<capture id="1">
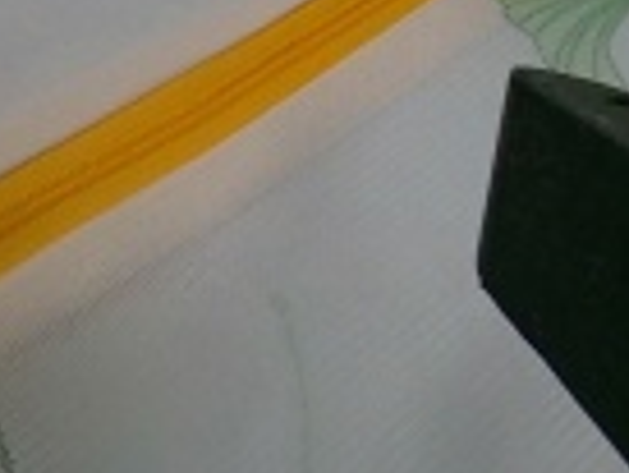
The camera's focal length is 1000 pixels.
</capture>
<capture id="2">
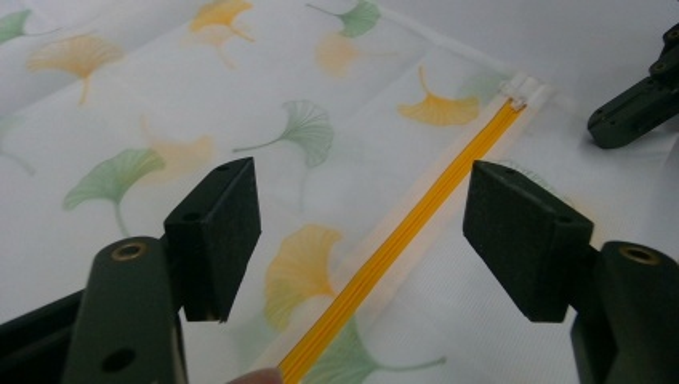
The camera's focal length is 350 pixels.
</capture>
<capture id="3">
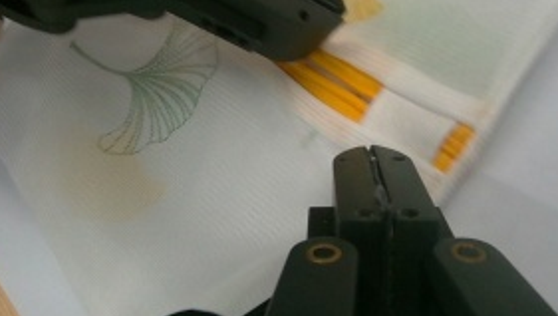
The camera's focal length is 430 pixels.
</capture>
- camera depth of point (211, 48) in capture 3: 15 cm
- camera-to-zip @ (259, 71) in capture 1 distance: 16 cm
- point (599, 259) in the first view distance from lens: 9 cm
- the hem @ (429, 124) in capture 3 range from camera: 11 cm
